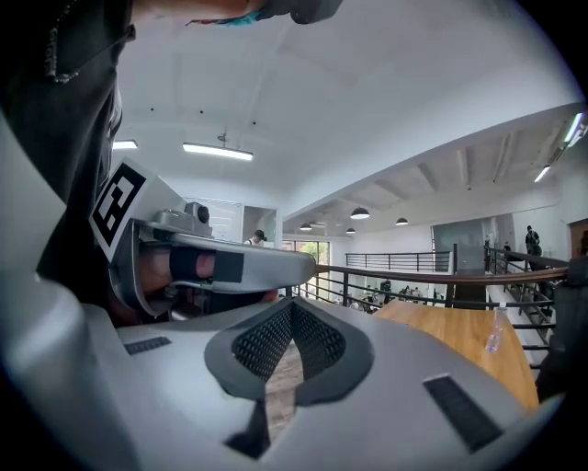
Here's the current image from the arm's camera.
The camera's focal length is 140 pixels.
<question>Of the two, the surface at <303, 130> and the surface at <412, 236>, which is closest to the camera?</question>
<answer>For the surface at <303, 130> versus the surface at <412, 236>, closer to the camera is the surface at <303, 130>.</answer>
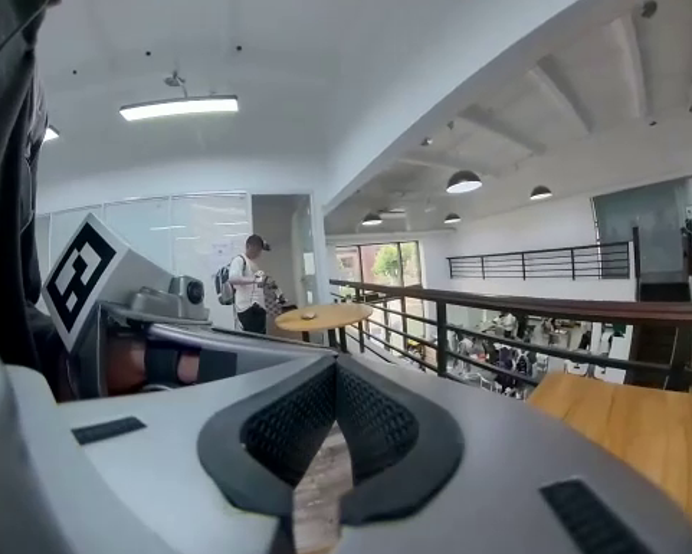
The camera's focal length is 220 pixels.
<question>Of the two, the surface at <346, 65> and the surface at <301, 239>, which is closest to the camera?</question>
<answer>For the surface at <346, 65> versus the surface at <301, 239>, closer to the camera is the surface at <346, 65>.</answer>
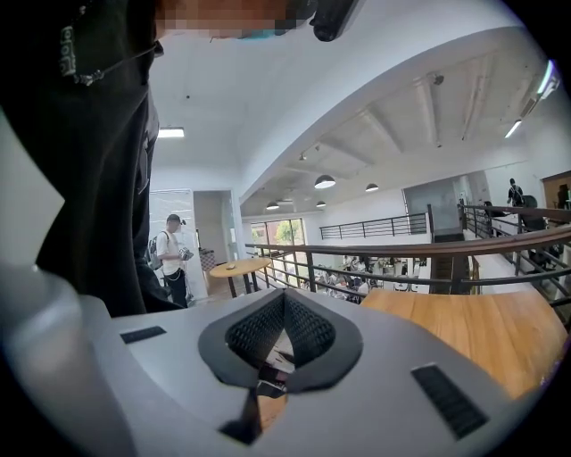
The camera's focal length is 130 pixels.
<question>Of the two, the surface at <188, 202> and the surface at <397, 185>, which is closest to the camera?</question>
<answer>For the surface at <188, 202> versus the surface at <397, 185>, closer to the camera is the surface at <188, 202>.</answer>
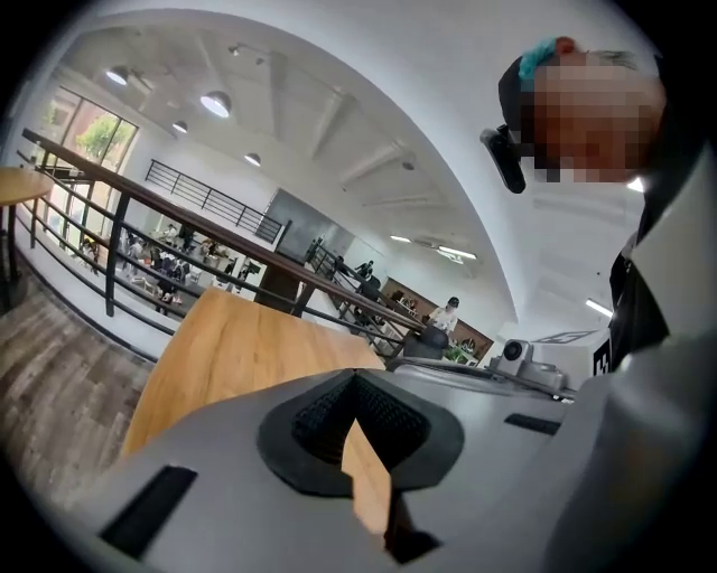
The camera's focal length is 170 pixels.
<question>Of the two, the surface at <389, 180> and the tabletop seen at <247, 358>, which is closest to the camera?</question>
<answer>For the surface at <389, 180> versus the tabletop seen at <247, 358>, closer to the camera is the tabletop seen at <247, 358>.</answer>
